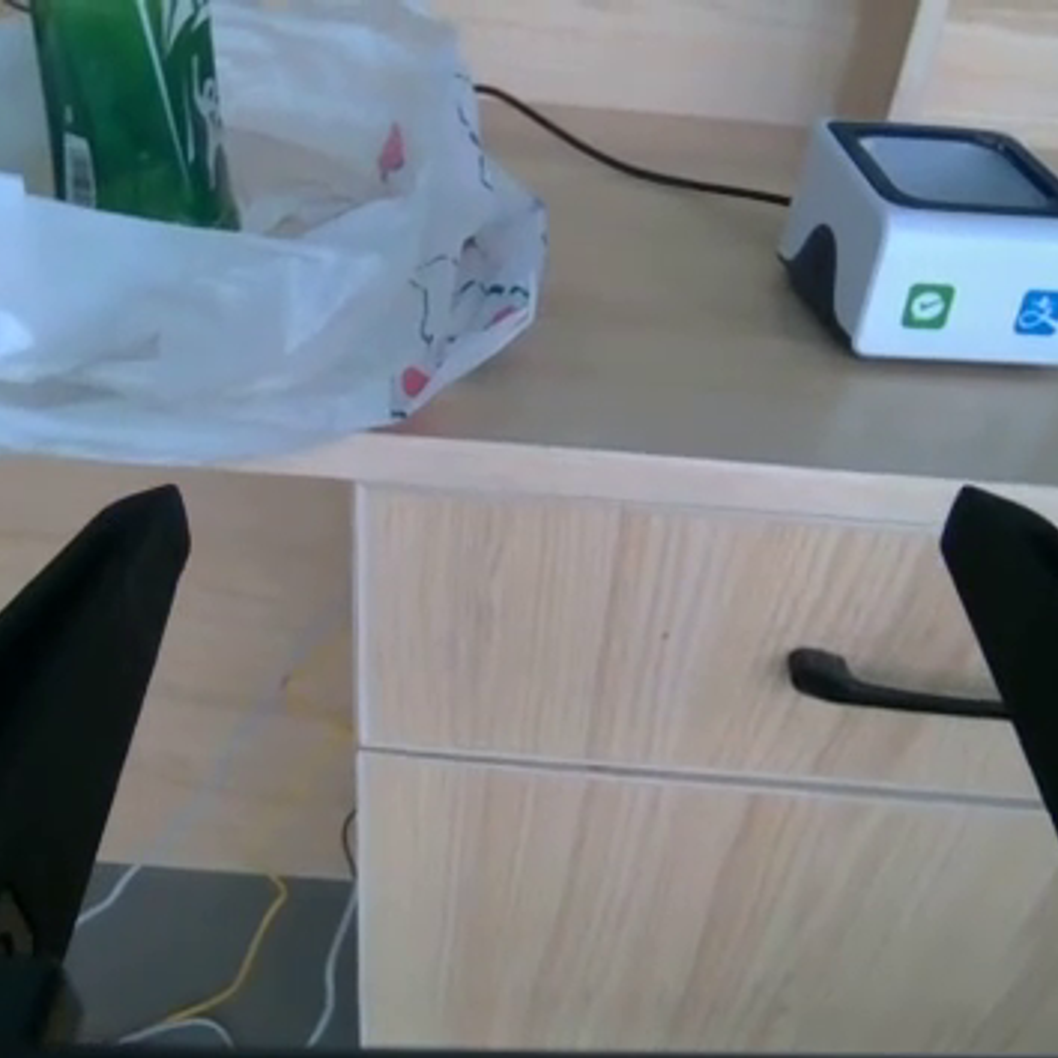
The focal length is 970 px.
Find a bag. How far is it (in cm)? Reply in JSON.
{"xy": [28, 324], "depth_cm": 20.6}
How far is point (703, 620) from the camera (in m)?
0.361
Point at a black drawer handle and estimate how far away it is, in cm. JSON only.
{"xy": [823, 676], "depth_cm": 36.2}
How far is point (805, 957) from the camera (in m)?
0.495
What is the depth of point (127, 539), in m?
0.111
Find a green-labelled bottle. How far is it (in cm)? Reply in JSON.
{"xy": [127, 58], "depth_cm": 32.4}
